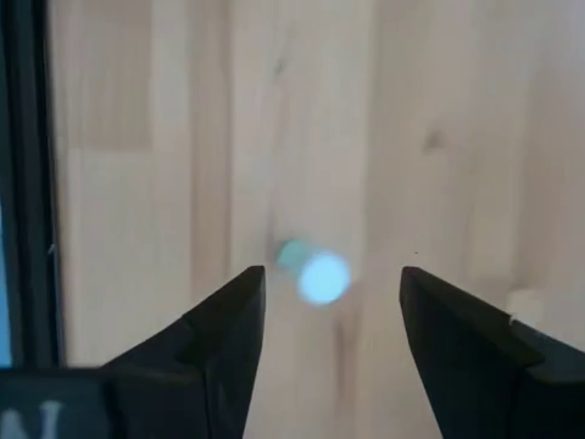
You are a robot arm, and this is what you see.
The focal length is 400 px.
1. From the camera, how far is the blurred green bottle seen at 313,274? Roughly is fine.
21 centimetres.
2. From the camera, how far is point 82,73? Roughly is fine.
22 centimetres.
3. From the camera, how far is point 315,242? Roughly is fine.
27 centimetres.
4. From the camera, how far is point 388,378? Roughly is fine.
30 centimetres.
